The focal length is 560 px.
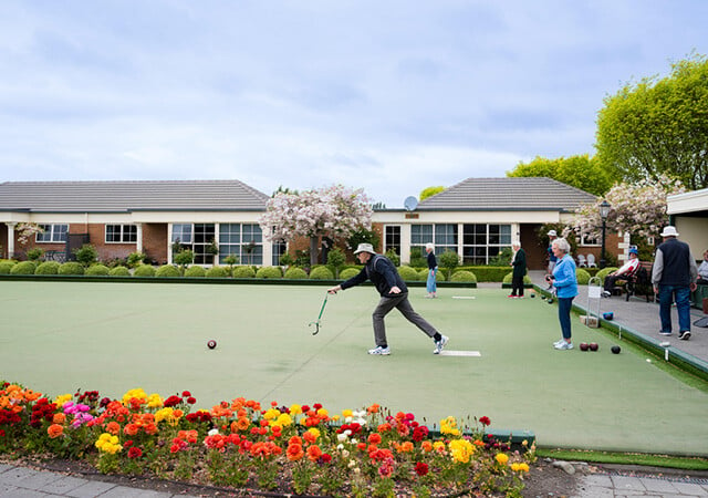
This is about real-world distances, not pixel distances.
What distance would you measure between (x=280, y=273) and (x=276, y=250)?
25.1 ft

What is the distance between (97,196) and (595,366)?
38508 mm

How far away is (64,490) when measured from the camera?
343 centimetres

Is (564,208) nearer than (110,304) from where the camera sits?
No

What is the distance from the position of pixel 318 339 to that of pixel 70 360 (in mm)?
3641

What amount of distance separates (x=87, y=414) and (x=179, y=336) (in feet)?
17.5

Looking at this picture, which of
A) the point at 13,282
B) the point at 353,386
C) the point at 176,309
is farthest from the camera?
the point at 13,282

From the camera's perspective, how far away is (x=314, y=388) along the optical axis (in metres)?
5.86

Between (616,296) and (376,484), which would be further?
(616,296)

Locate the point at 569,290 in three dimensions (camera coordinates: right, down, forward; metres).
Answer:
(3.13, 0.60, 8.10)

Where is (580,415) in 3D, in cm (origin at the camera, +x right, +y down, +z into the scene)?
(201, 148, 494)

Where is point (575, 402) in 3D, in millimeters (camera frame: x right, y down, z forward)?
(2143, 1480, 5375)

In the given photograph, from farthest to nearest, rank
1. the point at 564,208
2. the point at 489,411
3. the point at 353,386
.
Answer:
the point at 564,208 → the point at 353,386 → the point at 489,411

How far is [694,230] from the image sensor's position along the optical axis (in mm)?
14969

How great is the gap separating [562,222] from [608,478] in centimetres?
2869

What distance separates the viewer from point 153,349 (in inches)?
322

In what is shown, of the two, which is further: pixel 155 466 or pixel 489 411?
pixel 489 411

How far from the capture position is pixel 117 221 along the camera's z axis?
3547cm

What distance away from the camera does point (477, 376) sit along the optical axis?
643 cm

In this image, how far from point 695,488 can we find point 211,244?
1218 inches

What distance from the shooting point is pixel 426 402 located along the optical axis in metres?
5.34

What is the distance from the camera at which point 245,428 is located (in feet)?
12.6

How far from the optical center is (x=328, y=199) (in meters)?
27.7
